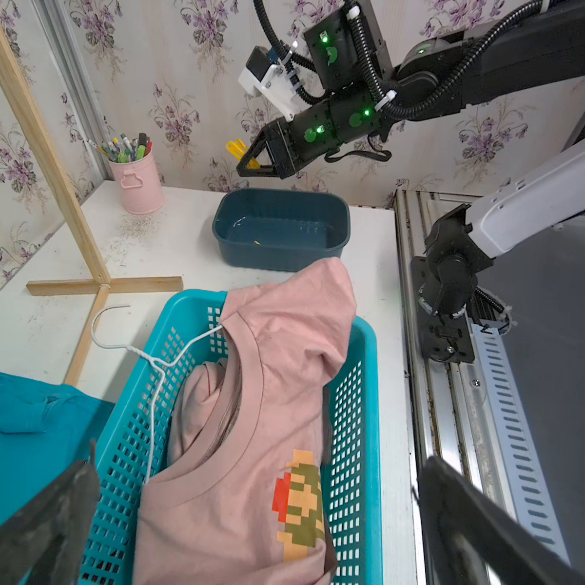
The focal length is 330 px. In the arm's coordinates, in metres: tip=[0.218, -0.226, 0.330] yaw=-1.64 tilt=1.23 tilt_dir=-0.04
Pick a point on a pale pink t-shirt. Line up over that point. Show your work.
Pale pink t-shirt: pixel (232, 516)
Going straight down, the gripper lands at: (278, 569)
Error right in the image: about -0.043 m
Error up in the image: about 0.039 m
Image right, in the arm's axes = (cos(yaw), sin(yaw)) = (cos(-1.64), sin(-1.64)) = (-0.069, -0.998)
Image up, in the arm's axes = (-sin(yaw), cos(yaw)) = (0.998, -0.069)
Move = error right * image right + error up * image up = -0.043 * (-0.069, -0.998) + 0.039 * (0.998, -0.069) = (0.042, 0.040) m
Goal = tip + move = (0.218, -0.226) + (0.042, 0.040) = (0.260, -0.186) m
Distance to move = sqrt(0.042^2 + 0.040^2) = 0.058 m
Lined up before moving (within 0.02 m)? 0.058 >= 0.02, so no
